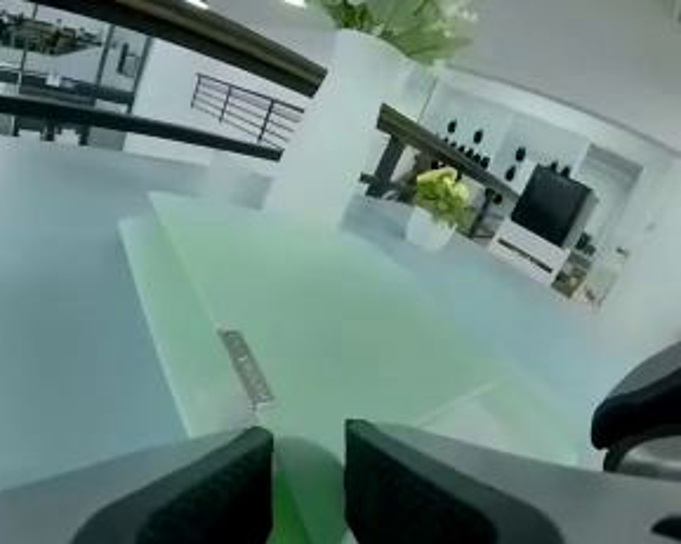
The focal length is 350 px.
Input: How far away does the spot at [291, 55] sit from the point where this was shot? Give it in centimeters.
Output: 68.7
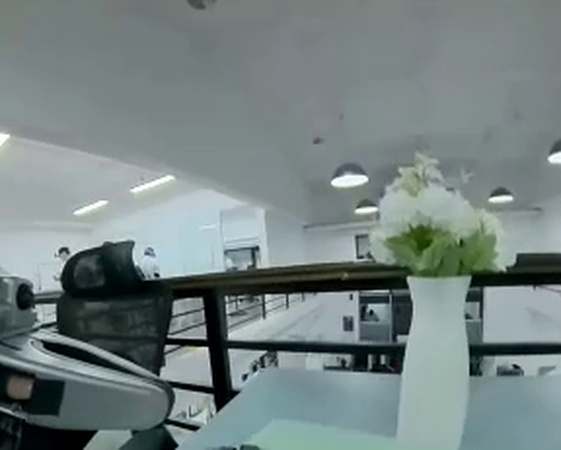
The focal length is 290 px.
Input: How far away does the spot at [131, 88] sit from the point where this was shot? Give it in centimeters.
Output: 261.7
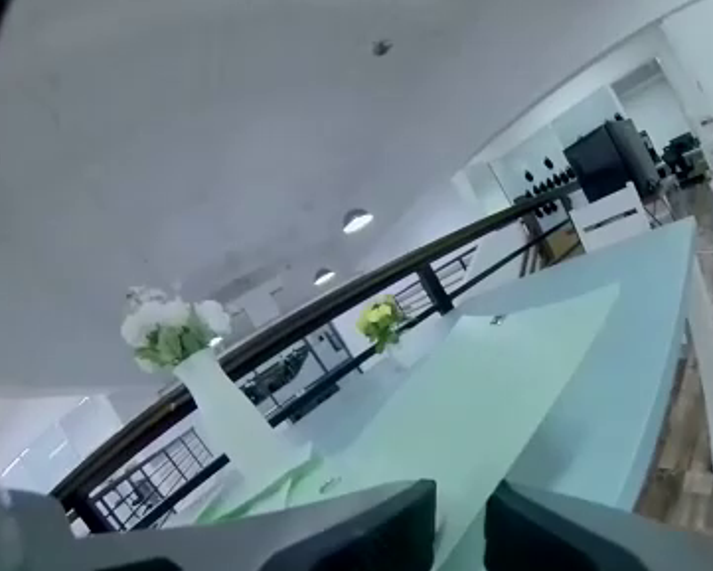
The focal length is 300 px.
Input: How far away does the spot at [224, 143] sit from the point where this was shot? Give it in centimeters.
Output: 343.0
